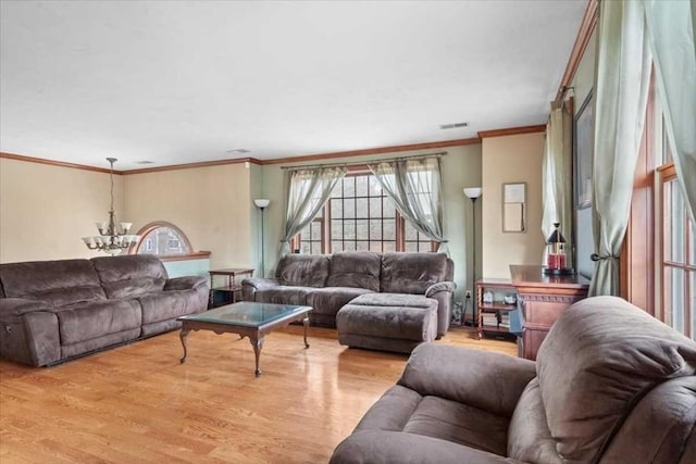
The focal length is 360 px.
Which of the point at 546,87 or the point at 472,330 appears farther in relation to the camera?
the point at 472,330

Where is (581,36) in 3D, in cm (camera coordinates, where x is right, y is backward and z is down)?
(151, -235, -126)

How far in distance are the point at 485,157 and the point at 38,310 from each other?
16.7 feet

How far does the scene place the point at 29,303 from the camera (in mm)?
3490

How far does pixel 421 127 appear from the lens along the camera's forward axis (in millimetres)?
4438

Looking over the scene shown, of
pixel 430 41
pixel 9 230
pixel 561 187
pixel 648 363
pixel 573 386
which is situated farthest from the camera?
pixel 9 230

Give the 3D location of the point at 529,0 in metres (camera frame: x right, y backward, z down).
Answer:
(1.01, -2.03, -1.29)

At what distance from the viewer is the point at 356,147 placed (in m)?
5.39

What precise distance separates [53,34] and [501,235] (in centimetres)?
460

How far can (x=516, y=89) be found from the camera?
3295mm

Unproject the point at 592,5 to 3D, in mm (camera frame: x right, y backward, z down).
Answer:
(1364, -2035, -1264)

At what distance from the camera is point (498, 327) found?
416 centimetres

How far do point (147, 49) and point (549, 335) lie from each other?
2.93m

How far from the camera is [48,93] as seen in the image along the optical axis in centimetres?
325

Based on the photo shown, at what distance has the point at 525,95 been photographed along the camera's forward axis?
343cm

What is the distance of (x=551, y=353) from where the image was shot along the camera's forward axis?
132 cm

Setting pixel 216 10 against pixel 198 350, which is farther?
pixel 198 350

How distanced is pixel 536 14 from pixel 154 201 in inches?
268

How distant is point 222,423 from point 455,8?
2910mm

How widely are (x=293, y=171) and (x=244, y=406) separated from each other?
4105 mm

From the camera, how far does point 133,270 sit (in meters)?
4.94

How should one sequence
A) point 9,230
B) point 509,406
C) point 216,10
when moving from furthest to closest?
point 9,230
point 216,10
point 509,406

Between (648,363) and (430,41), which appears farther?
(430,41)
